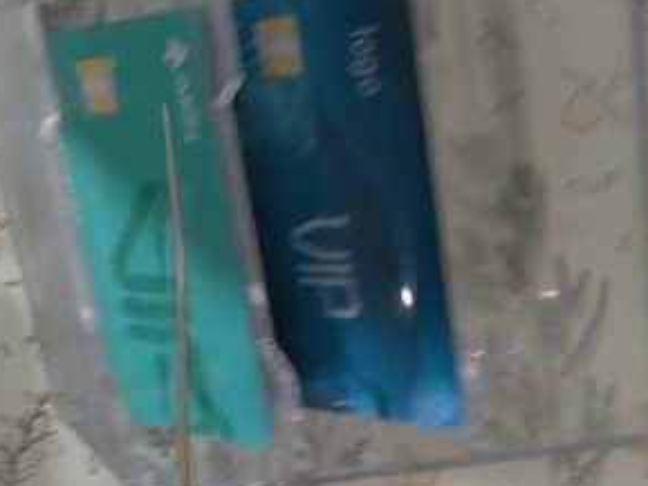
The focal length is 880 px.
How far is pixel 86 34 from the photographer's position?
0.16 m

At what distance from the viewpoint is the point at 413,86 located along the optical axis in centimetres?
15.2

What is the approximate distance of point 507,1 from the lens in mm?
211

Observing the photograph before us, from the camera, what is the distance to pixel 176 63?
15.4cm

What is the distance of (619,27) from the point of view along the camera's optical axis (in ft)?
0.72

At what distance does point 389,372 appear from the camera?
17.4 cm

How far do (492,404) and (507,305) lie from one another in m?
0.03

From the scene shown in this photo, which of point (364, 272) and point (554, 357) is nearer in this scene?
point (364, 272)

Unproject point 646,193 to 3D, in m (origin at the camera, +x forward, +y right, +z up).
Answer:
(0.232, 0.078, 0.013)

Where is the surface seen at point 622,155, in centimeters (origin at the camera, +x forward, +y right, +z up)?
(22.8, 7.2, 2.2)

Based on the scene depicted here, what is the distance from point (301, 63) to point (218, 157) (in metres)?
0.02

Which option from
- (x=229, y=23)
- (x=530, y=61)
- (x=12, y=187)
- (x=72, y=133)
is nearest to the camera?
(x=229, y=23)

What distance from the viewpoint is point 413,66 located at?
5.91 inches

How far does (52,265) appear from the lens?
0.655ft

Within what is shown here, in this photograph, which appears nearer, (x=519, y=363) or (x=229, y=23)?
(x=229, y=23)

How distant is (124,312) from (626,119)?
0.428ft

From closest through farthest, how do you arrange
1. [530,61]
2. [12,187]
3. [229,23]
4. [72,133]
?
[229,23]
[72,133]
[12,187]
[530,61]

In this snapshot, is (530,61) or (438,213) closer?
(438,213)

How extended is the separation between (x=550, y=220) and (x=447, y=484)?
7.4 centimetres

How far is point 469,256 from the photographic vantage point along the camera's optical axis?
0.739 feet

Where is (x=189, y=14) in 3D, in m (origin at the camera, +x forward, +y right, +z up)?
(0.149, -0.023, 0.040)

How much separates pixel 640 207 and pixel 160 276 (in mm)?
126

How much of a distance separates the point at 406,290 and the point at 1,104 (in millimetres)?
98
